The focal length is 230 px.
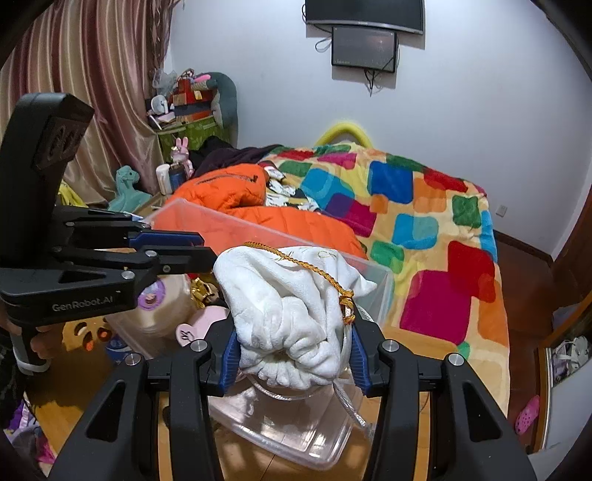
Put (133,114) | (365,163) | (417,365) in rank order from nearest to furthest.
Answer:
(417,365) < (365,163) < (133,114)

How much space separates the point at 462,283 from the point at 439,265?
0.07m

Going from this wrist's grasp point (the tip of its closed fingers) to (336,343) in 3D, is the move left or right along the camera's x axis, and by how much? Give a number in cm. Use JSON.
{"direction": "right", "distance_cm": 1.9}

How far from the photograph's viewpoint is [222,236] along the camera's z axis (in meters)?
0.25

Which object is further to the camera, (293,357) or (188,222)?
(188,222)

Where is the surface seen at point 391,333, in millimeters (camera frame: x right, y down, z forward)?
(108, 95, 217)

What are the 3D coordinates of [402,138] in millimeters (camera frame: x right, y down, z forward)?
(740, -721, 1281)

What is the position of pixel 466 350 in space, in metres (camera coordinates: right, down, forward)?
(0.319, 0.192, 0.294)

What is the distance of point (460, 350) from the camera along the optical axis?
30.0cm

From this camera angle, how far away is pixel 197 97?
1324mm

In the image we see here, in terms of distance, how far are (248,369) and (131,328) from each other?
110 millimetres

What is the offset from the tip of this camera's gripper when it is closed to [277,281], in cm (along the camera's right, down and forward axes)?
(-0.8, -2.0, -2.3)

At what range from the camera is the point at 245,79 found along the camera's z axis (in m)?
1.40

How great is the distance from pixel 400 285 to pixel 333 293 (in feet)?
1.37

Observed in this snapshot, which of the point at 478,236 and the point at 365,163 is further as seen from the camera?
the point at 365,163

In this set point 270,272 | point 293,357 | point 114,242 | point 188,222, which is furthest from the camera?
point 188,222

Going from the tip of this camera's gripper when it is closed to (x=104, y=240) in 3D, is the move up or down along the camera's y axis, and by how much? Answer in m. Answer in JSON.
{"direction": "up", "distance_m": 0.040}

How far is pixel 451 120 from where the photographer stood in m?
1.03

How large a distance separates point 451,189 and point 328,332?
673 mm

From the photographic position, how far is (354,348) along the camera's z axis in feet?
0.27

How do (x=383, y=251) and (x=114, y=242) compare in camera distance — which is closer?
(x=114, y=242)

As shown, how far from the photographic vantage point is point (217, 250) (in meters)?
0.27

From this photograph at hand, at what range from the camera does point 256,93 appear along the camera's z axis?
57.35 inches

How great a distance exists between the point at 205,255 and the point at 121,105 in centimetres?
193.3

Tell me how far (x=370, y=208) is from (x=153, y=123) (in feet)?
5.86

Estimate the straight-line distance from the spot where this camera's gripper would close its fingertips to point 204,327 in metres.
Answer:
0.07

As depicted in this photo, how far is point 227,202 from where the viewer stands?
37.2cm
